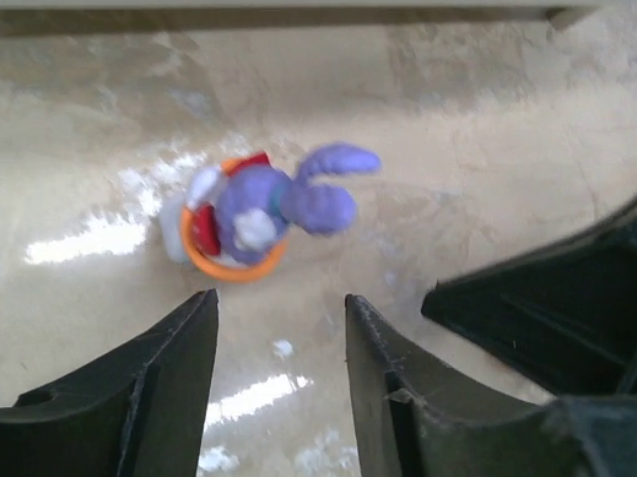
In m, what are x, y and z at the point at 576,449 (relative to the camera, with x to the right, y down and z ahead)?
(0.018, 0.014, 0.033)

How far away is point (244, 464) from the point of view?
220 mm

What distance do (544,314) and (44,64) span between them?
9.30 inches

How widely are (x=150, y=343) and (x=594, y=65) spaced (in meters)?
0.47

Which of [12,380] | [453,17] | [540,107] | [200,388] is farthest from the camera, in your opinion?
[540,107]

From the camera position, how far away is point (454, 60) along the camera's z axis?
0.34 meters

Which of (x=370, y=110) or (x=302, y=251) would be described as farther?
(x=370, y=110)

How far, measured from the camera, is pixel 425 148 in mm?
310

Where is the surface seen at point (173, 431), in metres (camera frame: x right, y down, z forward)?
(-0.030, 0.040, 0.100)

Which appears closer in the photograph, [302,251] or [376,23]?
[302,251]

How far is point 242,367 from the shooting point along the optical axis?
227mm

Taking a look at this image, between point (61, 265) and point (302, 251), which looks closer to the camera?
point (61, 265)

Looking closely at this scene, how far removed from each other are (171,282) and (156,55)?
0.11 meters

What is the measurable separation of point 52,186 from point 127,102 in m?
0.05

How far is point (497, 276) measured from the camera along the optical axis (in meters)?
0.19

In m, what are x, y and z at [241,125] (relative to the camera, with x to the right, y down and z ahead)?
(-0.041, -0.059, 0.249)

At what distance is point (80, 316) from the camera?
198mm

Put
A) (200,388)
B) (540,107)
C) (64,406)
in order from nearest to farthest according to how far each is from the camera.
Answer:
(64,406) → (200,388) → (540,107)

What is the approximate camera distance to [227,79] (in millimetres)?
250

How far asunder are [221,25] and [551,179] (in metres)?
0.27

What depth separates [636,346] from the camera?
165 mm

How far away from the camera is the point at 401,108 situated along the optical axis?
1.007ft

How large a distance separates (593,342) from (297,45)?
0.21 m
